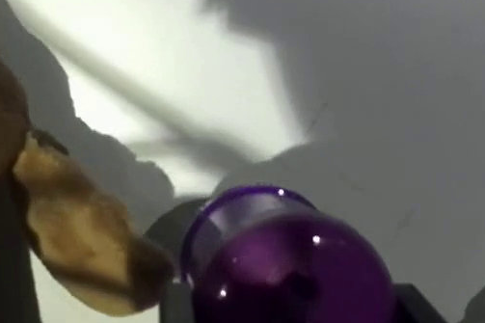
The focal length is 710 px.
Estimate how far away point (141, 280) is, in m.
0.19
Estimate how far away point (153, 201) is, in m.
0.24
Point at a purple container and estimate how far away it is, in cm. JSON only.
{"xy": [284, 273], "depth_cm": 14.7}
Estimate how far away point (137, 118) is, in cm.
23.1
